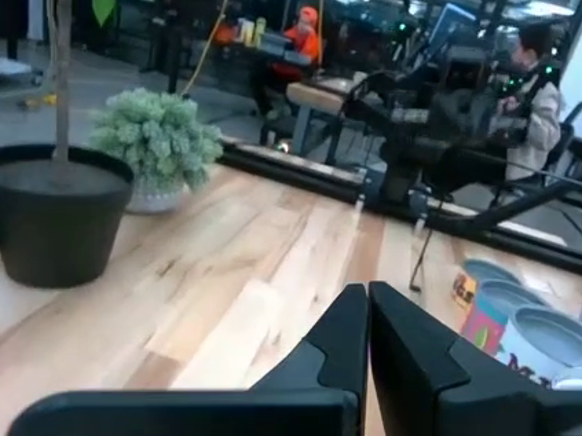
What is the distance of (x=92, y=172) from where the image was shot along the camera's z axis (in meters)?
0.435

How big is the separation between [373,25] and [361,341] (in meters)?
3.855

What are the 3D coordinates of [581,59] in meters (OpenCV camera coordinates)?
(2.488, -1.358, 3.629)

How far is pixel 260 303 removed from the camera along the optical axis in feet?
1.469

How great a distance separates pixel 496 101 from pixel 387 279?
267mm

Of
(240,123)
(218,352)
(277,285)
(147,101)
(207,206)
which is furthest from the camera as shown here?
(240,123)

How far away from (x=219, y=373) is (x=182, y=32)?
3928mm

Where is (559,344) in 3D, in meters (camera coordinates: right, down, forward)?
(0.162, 0.077, 0.255)

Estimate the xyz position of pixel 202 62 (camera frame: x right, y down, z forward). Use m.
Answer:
(-0.753, -1.343, 3.933)

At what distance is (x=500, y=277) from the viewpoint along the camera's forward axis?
1.463 ft

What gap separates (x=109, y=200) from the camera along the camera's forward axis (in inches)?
14.93

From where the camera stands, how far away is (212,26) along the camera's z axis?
12.204 ft

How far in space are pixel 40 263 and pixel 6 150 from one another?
0.367 feet

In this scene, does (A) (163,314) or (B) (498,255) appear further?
(B) (498,255)

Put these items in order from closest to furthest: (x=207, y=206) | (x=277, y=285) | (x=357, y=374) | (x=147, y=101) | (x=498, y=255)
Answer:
1. (x=357, y=374)
2. (x=277, y=285)
3. (x=147, y=101)
4. (x=207, y=206)
5. (x=498, y=255)

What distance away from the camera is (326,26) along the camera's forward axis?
362.6cm

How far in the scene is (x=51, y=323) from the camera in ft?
1.191

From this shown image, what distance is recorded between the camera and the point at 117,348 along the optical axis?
0.354 metres

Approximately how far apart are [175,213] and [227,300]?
19.0cm

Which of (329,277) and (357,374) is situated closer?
(357,374)

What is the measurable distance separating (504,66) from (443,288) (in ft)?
1.007

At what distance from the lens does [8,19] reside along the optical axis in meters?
3.809

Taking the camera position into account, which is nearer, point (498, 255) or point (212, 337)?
point (212, 337)
